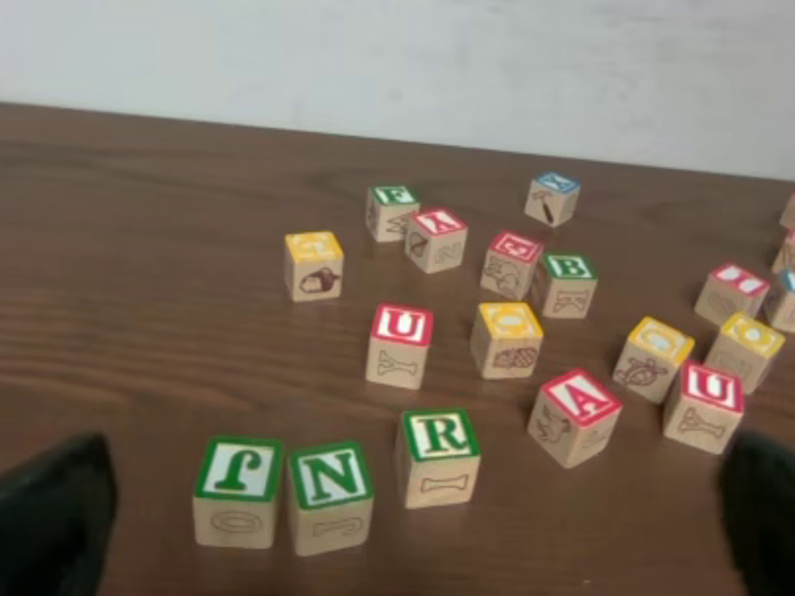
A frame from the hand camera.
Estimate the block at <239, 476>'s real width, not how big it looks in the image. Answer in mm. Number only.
31
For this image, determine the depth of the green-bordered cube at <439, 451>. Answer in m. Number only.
0.270
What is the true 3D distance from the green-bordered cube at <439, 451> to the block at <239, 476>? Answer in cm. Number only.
8.2
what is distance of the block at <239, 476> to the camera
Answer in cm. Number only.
24.7
